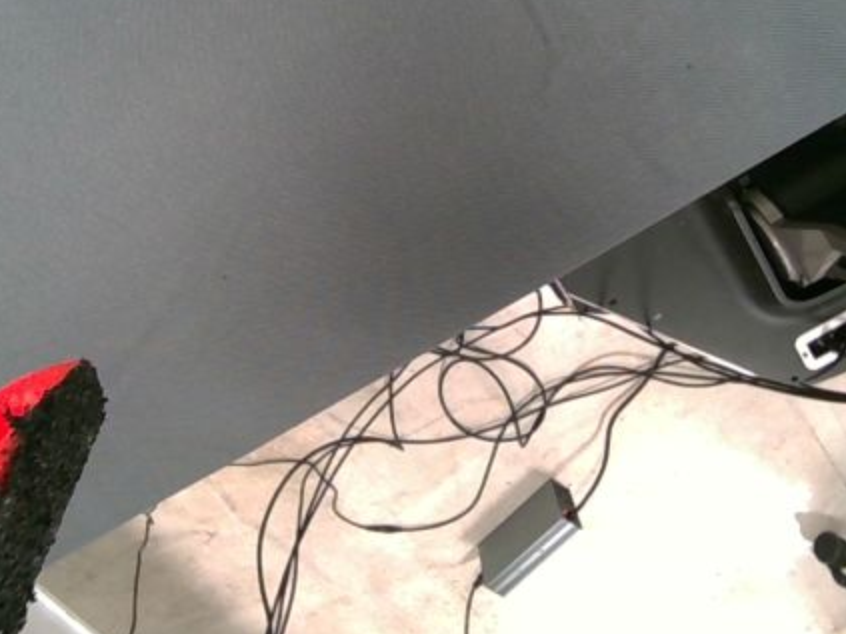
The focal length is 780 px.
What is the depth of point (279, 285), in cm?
25.5
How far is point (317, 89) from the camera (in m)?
0.231
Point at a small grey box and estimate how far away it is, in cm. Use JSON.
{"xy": [529, 535], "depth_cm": 141.1}
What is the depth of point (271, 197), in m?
0.243
